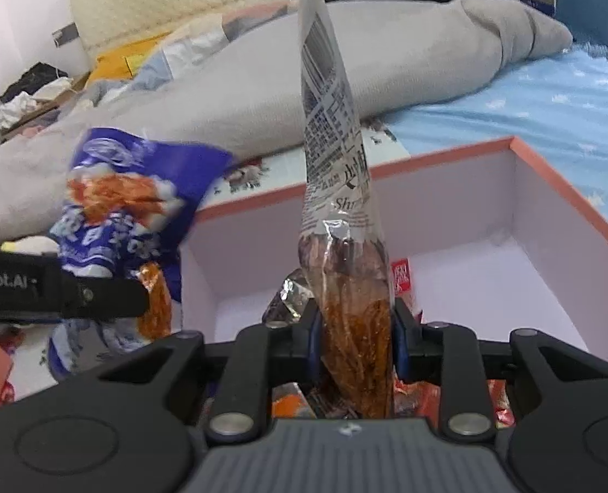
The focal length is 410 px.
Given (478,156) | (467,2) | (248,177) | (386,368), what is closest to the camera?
(386,368)

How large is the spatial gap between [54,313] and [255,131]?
1.790 ft

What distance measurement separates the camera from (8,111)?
147.4cm

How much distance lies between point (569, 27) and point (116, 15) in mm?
2083

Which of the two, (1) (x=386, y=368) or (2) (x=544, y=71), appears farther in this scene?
(2) (x=544, y=71)

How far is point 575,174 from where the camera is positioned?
42.0 cm

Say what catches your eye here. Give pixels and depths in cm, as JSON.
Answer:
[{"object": "shrimp pack", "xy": [346, 223], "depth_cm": 12.0}, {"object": "box", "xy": [583, 255], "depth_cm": 25.4}]

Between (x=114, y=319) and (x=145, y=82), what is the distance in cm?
95.8

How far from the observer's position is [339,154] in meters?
0.122

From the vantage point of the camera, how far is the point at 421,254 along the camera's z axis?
40.7 cm

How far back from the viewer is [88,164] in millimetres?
206

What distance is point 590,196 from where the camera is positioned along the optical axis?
387 mm

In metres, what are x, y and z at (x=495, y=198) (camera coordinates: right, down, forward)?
(0.187, -0.045, 0.365)

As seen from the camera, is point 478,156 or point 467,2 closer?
point 478,156

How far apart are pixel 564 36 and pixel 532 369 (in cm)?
96.4

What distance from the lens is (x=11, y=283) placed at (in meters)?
0.101

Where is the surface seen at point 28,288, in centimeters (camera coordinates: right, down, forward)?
(-8.8, 1.5, 10.7)

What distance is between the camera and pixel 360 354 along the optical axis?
11.7 cm
